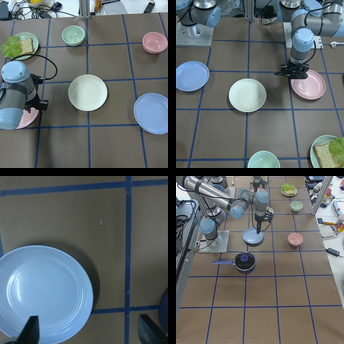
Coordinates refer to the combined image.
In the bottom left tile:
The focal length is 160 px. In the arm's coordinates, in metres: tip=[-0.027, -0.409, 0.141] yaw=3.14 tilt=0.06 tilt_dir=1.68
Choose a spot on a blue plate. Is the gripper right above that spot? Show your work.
Blue plate: at (38, 292)
Spot straight below the gripper: (81, 277)
Offset right in the image ≈ -0.085 m
Offset up in the image ≈ -0.030 m
Image right, in the arm's axes = (cos(yaw), sin(yaw)) = (cos(3.14), sin(3.14)) = (-1.000, 0.002)
Image up, in the arm's axes = (-sin(yaw), cos(yaw)) = (-0.002, -1.000)
Move = offset right × image right + offset up × image up = -0.085 × (-1.000, 0.002) + (-0.030) × (-0.002, -1.000) = (0.085, 0.030) m
New position = tip + move = (-0.027, -0.409) + (0.085, 0.030) = (0.058, -0.379) m
Length of the move = √(0.085² + 0.030²) = 0.090 m
Lined up (within 0.02 m)? 0.090 ≥ 0.02, so no
